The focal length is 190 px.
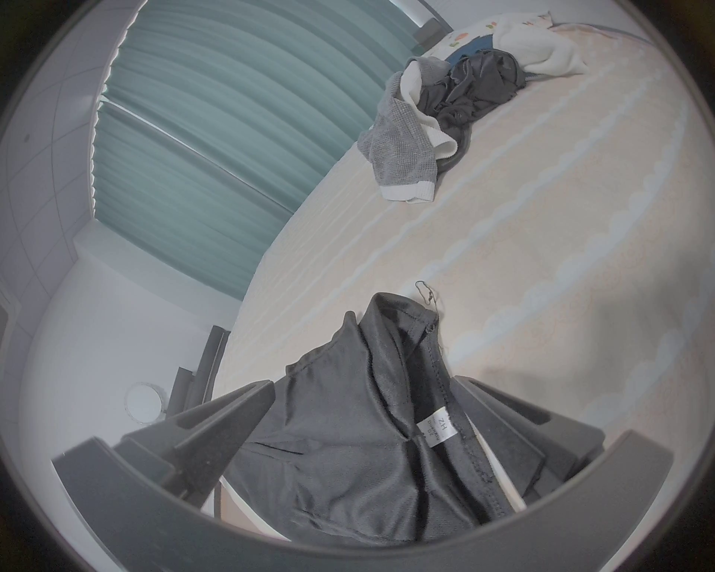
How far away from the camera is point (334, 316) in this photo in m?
0.26

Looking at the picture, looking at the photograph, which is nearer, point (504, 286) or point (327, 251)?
point (504, 286)

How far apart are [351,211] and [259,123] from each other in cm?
137.5

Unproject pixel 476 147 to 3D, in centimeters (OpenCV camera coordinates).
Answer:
(15.6, -18.0, 19.3)

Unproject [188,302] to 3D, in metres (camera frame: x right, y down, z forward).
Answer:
(-2.115, 0.208, 1.941)

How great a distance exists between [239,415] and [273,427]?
263 millimetres

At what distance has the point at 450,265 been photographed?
159 millimetres

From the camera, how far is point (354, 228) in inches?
13.45

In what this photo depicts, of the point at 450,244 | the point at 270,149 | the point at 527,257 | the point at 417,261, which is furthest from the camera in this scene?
the point at 270,149

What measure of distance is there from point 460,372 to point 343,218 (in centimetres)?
37.8

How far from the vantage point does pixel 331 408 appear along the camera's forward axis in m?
0.18

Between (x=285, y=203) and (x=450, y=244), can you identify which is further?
(x=285, y=203)

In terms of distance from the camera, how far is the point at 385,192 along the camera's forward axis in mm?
296

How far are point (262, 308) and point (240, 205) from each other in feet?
4.62

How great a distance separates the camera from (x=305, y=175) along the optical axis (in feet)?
4.51

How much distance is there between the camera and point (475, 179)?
175 millimetres

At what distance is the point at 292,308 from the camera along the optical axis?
397 mm

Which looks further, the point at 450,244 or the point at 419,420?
the point at 450,244

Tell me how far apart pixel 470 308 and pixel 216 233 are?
7.406 feet

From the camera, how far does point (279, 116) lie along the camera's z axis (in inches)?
40.22

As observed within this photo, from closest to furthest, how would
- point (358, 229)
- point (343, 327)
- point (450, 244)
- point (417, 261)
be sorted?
point (450, 244) < point (417, 261) < point (343, 327) < point (358, 229)

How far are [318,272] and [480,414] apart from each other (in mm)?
347

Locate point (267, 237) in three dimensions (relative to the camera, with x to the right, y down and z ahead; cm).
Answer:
(-89.0, -48.2, 179.0)
